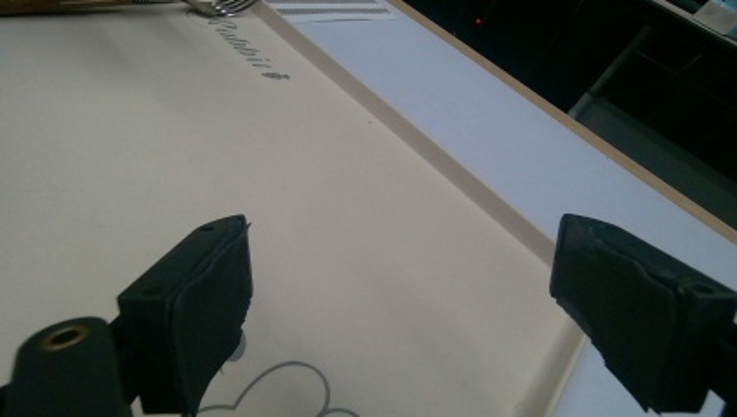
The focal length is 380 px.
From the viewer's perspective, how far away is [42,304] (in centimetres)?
12.7

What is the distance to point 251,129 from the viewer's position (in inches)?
8.81

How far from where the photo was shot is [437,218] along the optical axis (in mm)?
228

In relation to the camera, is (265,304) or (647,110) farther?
(647,110)

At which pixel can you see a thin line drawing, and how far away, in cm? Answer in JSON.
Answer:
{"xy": [280, 391], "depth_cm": 13.4}

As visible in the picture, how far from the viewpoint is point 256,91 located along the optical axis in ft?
0.82

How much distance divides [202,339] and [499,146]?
29.8cm

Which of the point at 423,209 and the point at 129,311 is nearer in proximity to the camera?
the point at 129,311

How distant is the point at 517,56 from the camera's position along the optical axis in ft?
5.75

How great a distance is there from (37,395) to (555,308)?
22.0 cm

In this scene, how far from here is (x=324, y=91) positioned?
28.0 centimetres

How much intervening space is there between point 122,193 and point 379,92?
0.21 metres

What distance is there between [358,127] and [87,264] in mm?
175

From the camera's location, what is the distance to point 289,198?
19.8 centimetres

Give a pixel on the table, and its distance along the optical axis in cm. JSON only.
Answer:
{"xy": [487, 113], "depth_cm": 35.7}

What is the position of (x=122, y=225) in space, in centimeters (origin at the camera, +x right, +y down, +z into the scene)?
(-10.2, 0.7, 15.6)

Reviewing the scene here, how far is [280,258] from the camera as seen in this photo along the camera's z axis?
172 millimetres

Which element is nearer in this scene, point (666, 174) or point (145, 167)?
point (145, 167)

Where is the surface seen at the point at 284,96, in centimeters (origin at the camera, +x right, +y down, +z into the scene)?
(-5.7, -7.6, 25.8)
